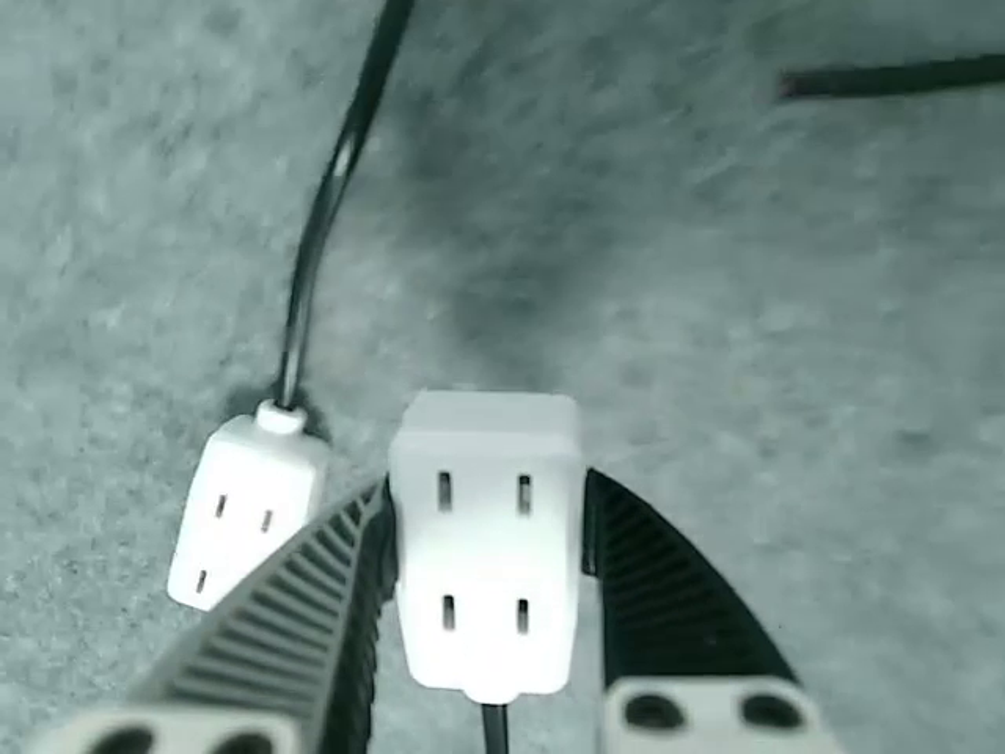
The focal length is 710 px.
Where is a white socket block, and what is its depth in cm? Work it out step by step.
Pixel: (500, 494)
Endpoints: (399, 545), (579, 550)
Size in pixels = √((579 - 399)² + (550 - 545)²) = 180 px
Real size ≈ 3.0 cm
Depth = focal length · real size / size in pixels = 710 · 3.0 / 180 = 11.8 cm
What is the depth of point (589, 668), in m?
0.213
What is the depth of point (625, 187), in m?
0.160
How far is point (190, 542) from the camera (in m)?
0.185
